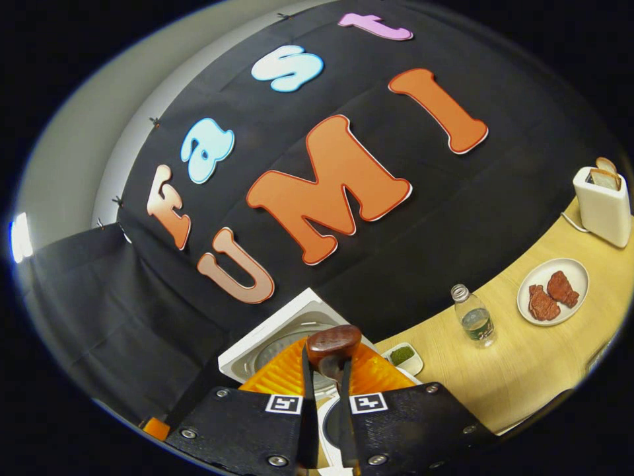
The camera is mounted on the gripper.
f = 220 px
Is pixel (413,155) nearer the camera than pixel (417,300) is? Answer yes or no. Yes.
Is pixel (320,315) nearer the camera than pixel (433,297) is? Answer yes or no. Yes.
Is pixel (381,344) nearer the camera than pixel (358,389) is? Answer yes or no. No.
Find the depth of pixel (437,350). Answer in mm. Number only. 418
